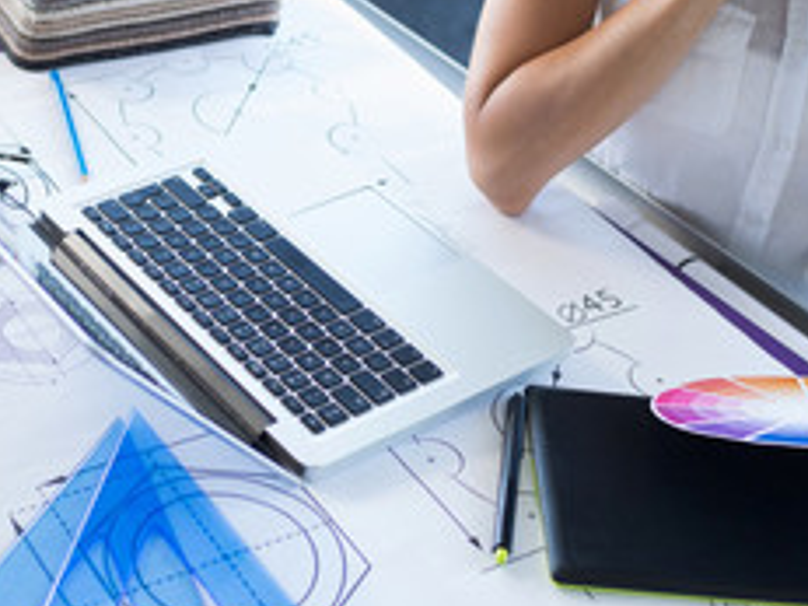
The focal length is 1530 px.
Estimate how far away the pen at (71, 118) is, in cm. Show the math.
Edge pixels: (54, 69), (86, 178)
Real span across the line of sight ≈ 9.6 cm
Span in pixels = √((86 - 54)² + (178 - 69)²) = 114 px
Distance = focal length · real span / span in pixels = 1530 · 9.6 / 114 = 128.8 cm
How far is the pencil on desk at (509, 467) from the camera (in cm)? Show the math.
Edge pixels: (516, 393), (505, 563)
Real span across the line of sight ≈ 10.4 cm
Span in pixels = √((516 - 505)² + (563 - 393)²) = 170 px
Distance = focal length · real span / span in pixels = 1530 · 10.4 / 170 = 93.6 cm
